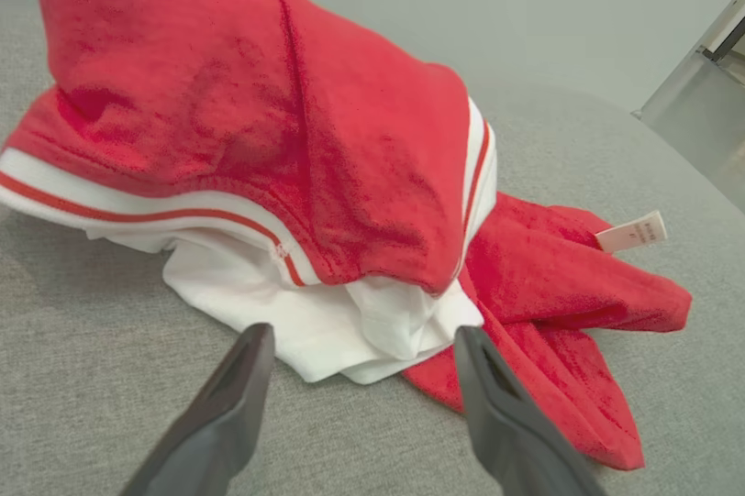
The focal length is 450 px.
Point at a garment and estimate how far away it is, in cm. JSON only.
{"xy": [246, 148], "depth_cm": 13.8}
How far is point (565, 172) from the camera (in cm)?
37.1
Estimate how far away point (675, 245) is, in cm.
36.2
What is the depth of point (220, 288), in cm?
18.0
